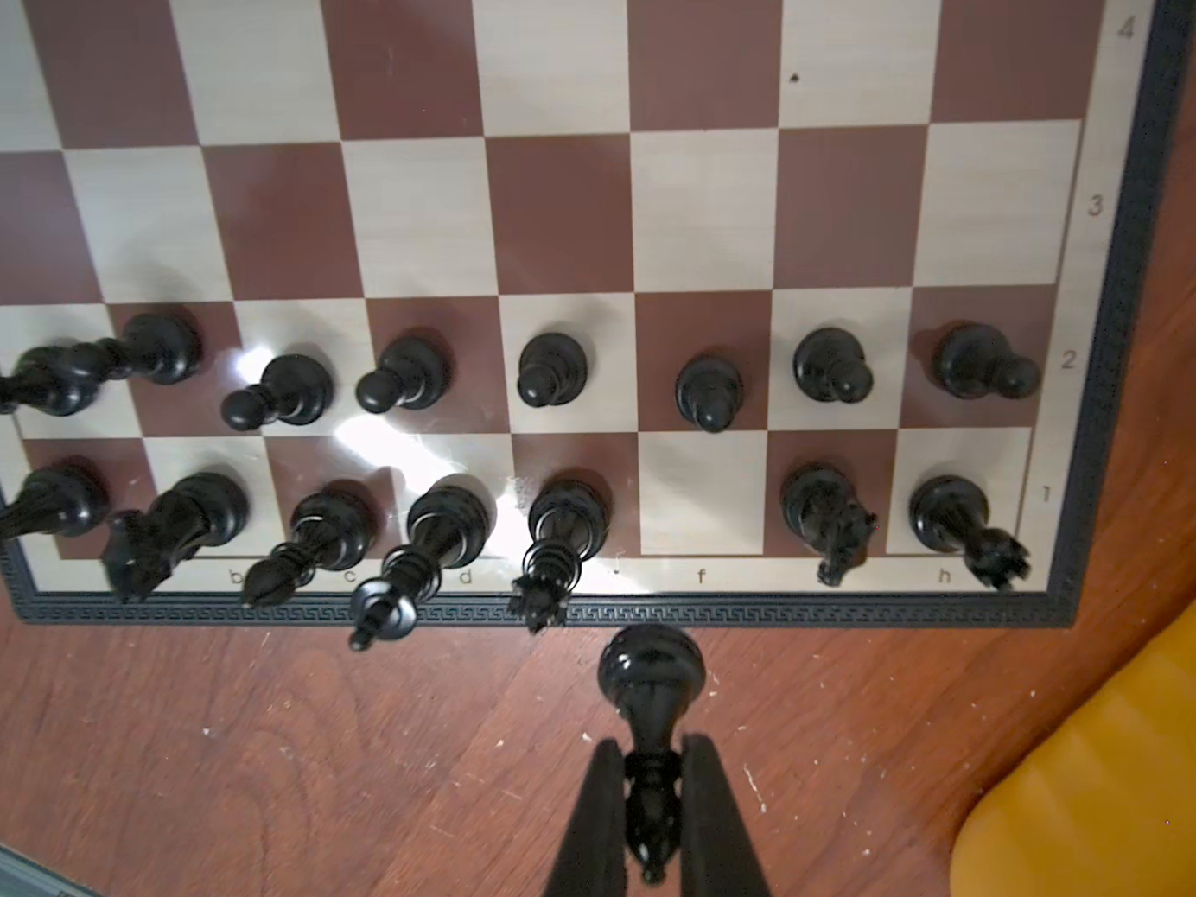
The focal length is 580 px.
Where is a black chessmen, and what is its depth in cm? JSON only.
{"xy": [948, 504], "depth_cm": 13.7}
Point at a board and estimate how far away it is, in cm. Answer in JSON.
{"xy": [671, 151], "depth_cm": 12.5}
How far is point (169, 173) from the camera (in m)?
0.129
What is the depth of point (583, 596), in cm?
15.6
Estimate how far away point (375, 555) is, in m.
0.154
